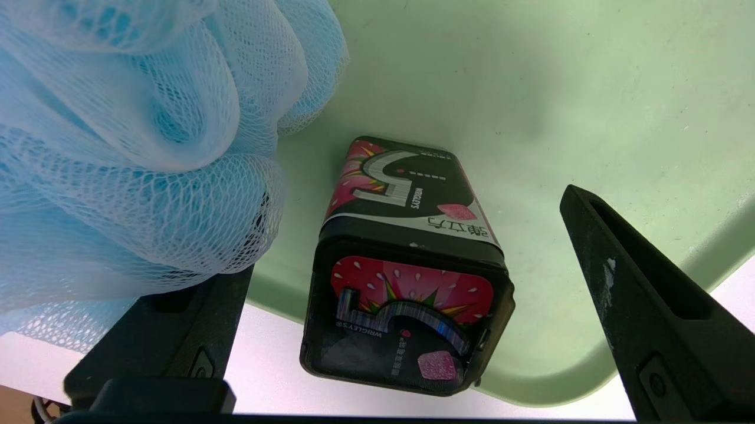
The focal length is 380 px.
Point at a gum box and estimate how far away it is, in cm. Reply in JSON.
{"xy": [406, 265], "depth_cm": 7.8}
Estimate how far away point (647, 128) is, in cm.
14.4
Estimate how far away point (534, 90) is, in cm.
13.9
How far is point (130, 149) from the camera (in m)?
0.060
